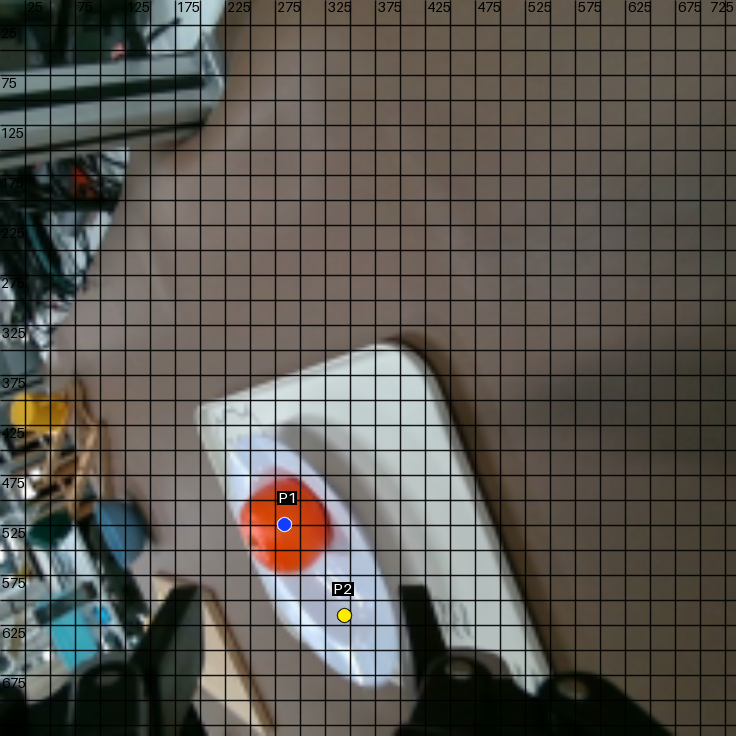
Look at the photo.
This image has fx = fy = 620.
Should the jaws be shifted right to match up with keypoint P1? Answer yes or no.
No.
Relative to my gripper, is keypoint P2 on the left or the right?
right
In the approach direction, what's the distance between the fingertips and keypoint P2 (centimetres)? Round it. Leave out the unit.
37
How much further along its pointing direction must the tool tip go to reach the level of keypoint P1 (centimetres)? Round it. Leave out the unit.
31
